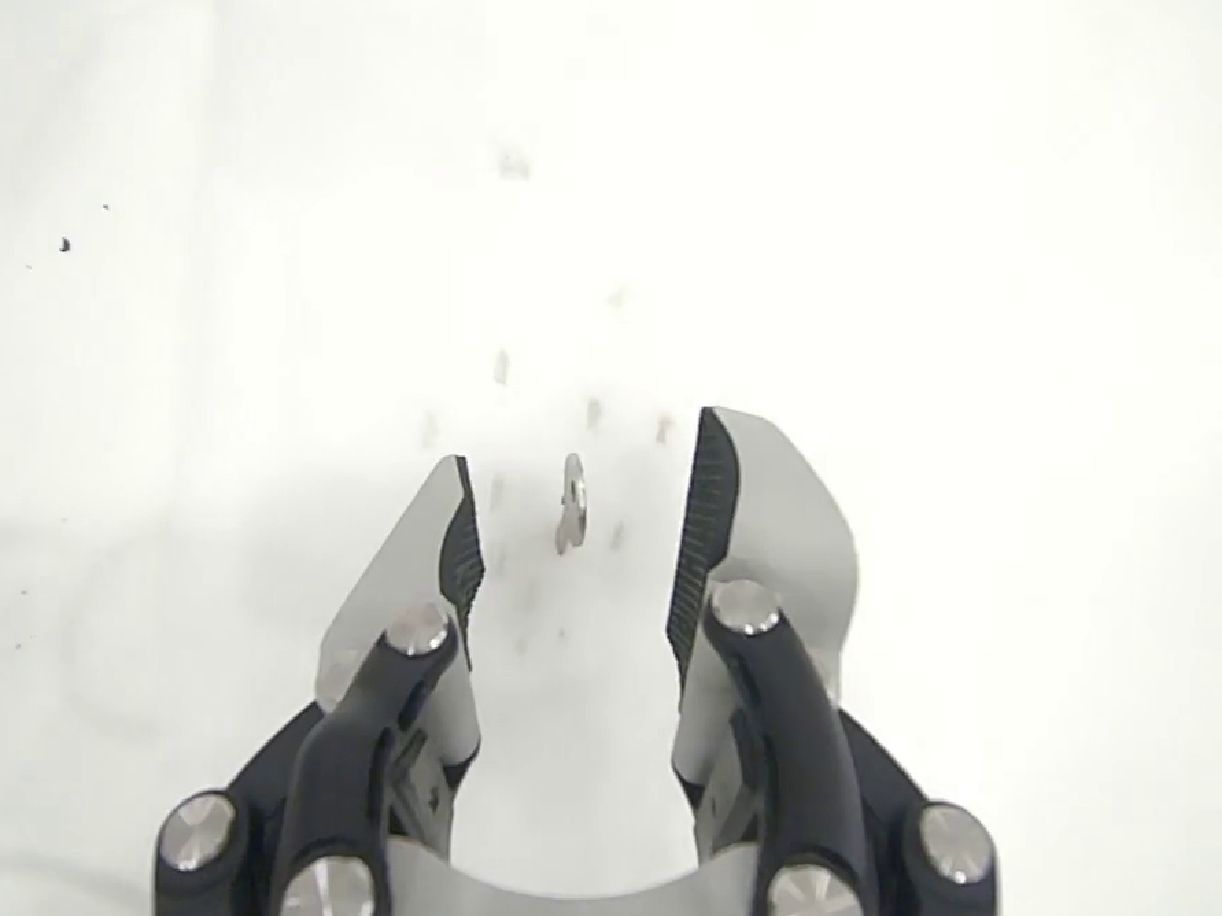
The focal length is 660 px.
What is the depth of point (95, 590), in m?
0.156
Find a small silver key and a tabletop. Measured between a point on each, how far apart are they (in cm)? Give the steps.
Small silver key: at (573, 499), depth: about 15.4 cm
Tabletop: at (73, 246), depth: about 16.0 cm
Difference in the image plane: about 14.1 cm
Depth difference = 16.0 - 15.4 = 0.6 cm
Straight-line distance = sqrt(difference in the image plane^2 + depth difference^2) = sqrt(14.1^2 + 0.6^2) = 14.1 cm
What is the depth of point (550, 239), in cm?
15.8
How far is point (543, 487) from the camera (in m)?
0.155
